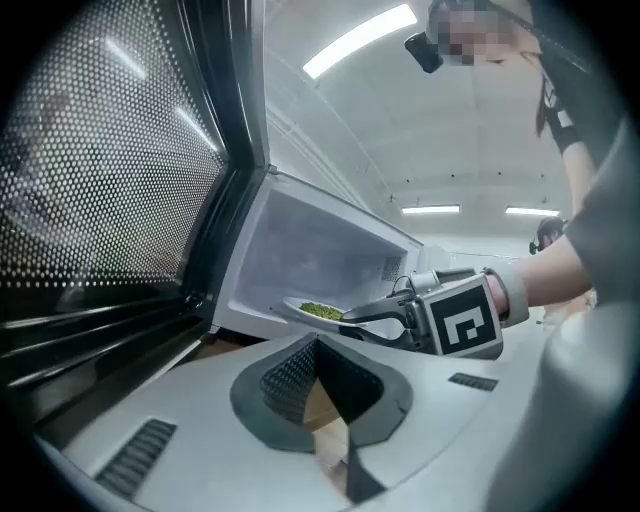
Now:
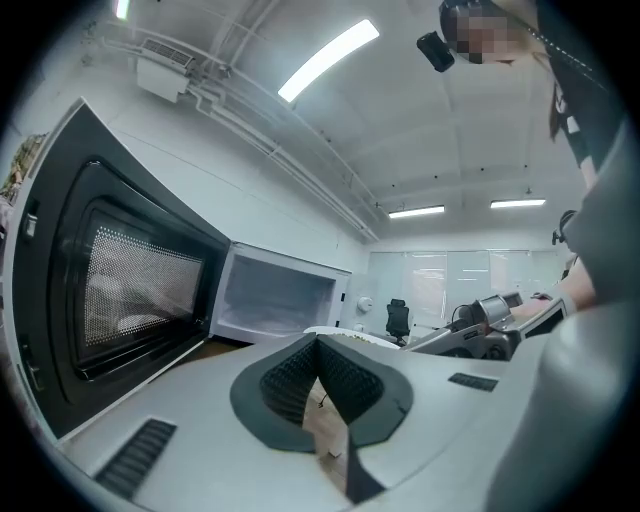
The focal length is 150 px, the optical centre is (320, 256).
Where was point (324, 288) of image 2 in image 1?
[381, 265]
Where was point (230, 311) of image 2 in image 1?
[246, 289]
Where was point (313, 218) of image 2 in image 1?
hidden
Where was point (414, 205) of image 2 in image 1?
[428, 202]
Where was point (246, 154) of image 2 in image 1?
hidden
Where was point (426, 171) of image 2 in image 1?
[445, 168]
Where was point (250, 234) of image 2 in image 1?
hidden
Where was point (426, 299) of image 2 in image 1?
hidden
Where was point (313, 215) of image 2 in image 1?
hidden
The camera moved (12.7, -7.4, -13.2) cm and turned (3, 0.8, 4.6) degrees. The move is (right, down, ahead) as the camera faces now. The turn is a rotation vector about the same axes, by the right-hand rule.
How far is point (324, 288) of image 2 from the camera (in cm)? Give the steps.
Same point in image 1: (381, 265)
Lens distortion: small
Corrected for the turn = (381, 265) rotated by (-3, -0.8, -4.6) degrees = (380, 268)
Disparity in x = 380 - 324 = 56 px
Pixels from centre = 380 - 320 = 60 px
Depth = (focal length * move right - pixels from centre * move ahead) / disparity = (150 * 12.7 - 60 * (-13.2)) / 56 = (1905 - (-792)) / 56 = 2697 / 56 = 48.2 cm
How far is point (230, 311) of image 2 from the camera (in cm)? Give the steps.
Same point in image 1: (246, 289)
Lens distortion: too large to triangulate
Estimated depth ≈ 40.0 cm
